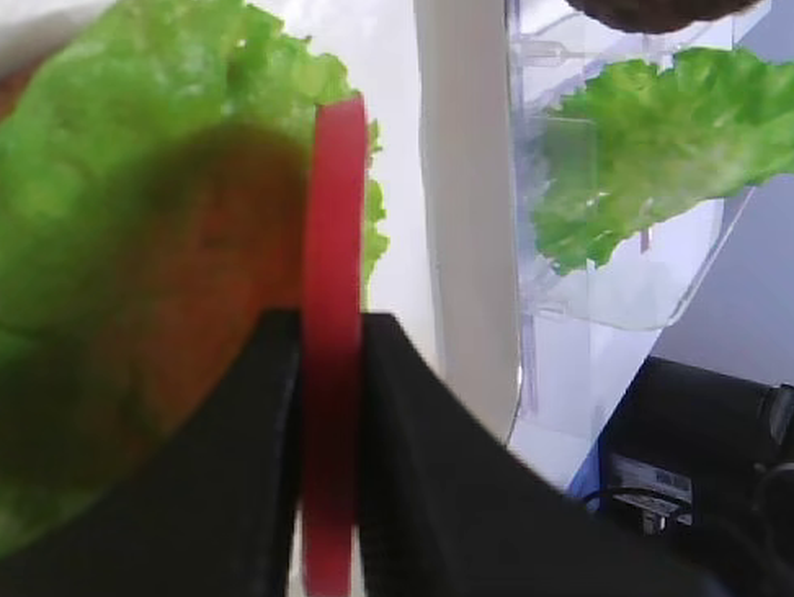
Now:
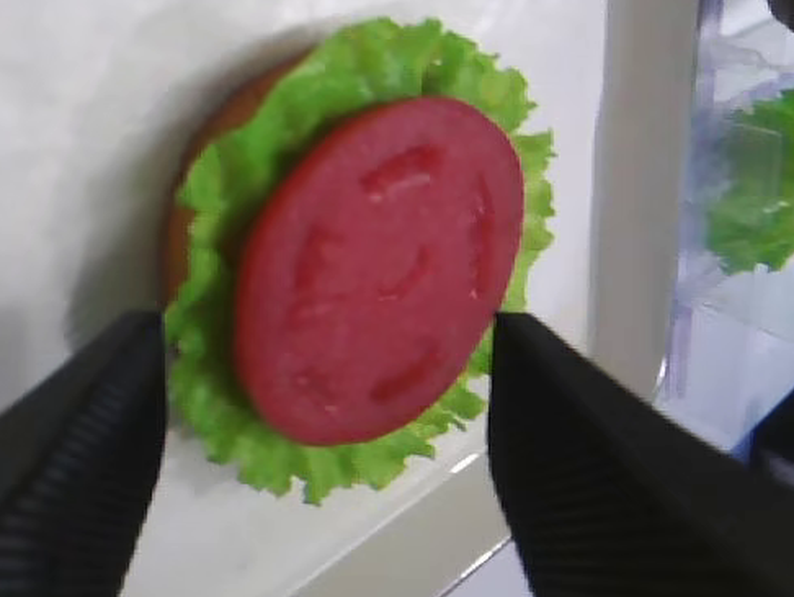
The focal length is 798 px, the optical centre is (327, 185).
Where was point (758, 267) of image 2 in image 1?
[588, 263]
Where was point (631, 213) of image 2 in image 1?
[466, 218]
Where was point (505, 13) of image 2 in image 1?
[310, 3]
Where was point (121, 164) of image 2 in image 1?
out of view
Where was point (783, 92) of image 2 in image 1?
[587, 82]
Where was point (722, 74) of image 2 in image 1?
[529, 71]
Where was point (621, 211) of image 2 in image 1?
[456, 218]
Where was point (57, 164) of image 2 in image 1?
out of view
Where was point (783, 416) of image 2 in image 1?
[624, 414]
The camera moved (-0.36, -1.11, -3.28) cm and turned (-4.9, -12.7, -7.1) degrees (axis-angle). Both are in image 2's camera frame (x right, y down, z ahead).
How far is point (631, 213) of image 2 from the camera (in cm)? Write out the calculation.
In image 1: (466, 218)
Lens distortion: small
Without the rotation = (466, 218) rotated by (4.9, 12.7, 7.1) degrees = (657, 179)
Parallax in y = 179 − 213 = -34 px
Pixels from centre = 179 − 185 = -6 px
Depth = (focal length × move down − pixels from centre × move ahead) ÷ parallax = (798 × (-1.11) − (-6) × (-3.28)) ÷ (-34) = (-885.78 − 19.68) ÷ (-34) = -905.46 ÷ (-34) = 26.6 cm
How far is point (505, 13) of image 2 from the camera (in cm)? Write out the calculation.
In image 1: (310, 3)
Lens distortion: small
Without the rotation = (310, 3) rotated by (4.9, 12.7, 7.1) degrees = (519, -65)
Parallax in y = -65 − 13 = -78 px
Pixels from centre = -65 − 185 = -250 px
Depth = (focal length × move down − pixels from centre × move ahead) ÷ parallax = (798 × (-1.11) − (-250) × (-3.28)) ÷ (-78) = (-885.78 − 820) ÷ (-78) = -1705.78 ÷ (-78) = 21.9 cm
